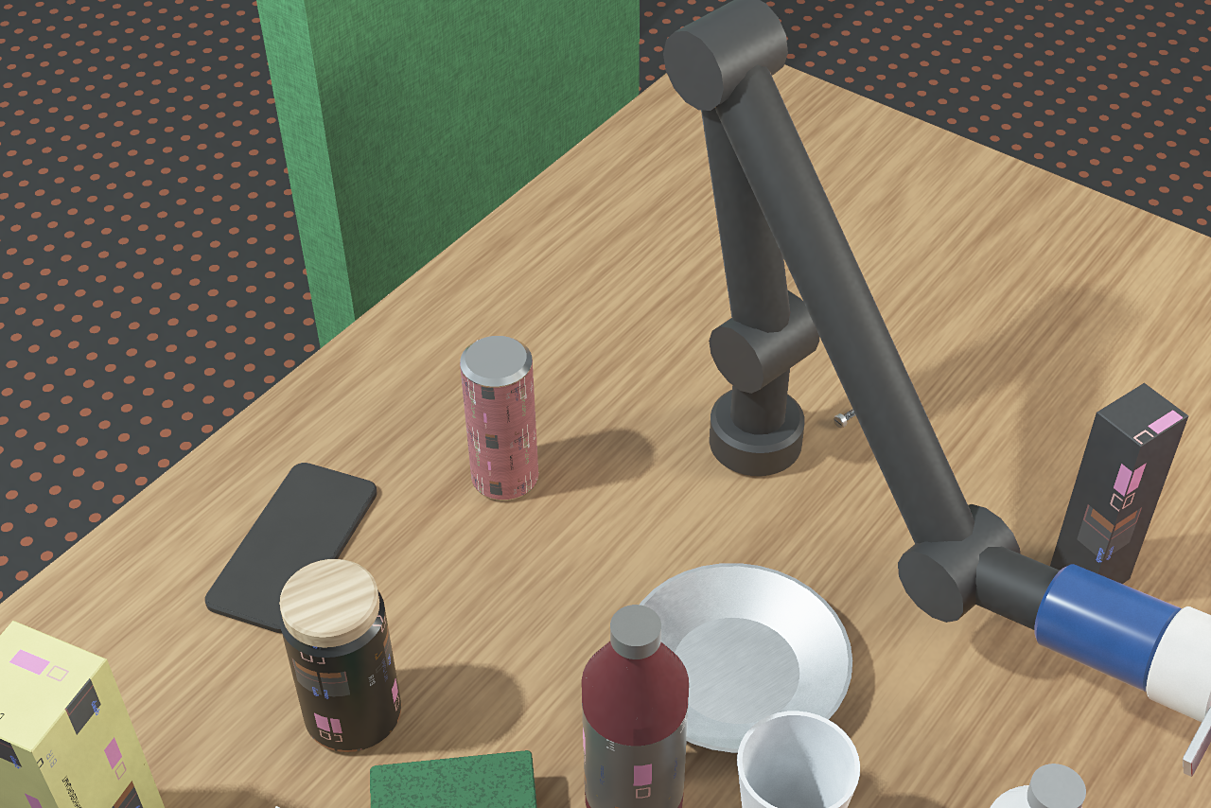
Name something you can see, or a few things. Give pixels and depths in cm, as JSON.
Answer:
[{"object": "phone", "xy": [289, 541], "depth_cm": 123.6}, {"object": "can", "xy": [500, 416], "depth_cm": 120.1}]

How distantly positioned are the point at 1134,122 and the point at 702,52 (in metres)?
2.305

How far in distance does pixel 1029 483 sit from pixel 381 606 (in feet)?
1.748

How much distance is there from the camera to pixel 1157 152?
3.071 metres

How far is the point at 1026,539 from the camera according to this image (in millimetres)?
1243

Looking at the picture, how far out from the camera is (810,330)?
1.217m

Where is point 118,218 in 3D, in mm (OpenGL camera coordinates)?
(-882, 337, -2959)

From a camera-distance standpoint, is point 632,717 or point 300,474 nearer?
point 632,717

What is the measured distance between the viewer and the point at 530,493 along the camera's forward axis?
127.9 cm

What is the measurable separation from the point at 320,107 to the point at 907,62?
1.540 meters

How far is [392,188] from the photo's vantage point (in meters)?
2.335

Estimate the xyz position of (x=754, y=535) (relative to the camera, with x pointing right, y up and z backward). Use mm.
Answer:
(114, -101, -1247)

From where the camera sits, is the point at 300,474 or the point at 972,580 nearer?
the point at 972,580

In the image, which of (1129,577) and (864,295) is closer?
(864,295)

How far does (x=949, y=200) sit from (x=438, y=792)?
2.543ft

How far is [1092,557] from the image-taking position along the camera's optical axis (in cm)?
116.3

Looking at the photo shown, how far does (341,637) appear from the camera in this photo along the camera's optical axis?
1.023 m

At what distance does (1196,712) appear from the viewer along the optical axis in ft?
3.291
